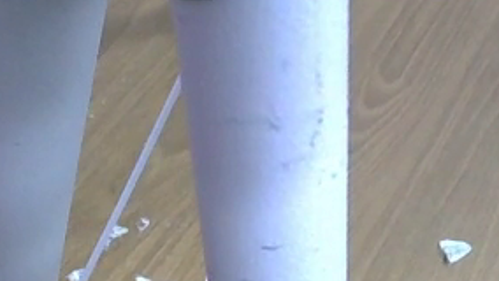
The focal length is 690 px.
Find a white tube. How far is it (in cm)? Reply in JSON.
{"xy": [264, 48], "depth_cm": 5.3}
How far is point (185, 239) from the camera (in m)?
0.304
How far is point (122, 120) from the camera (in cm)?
32.3
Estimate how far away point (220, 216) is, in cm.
6.2
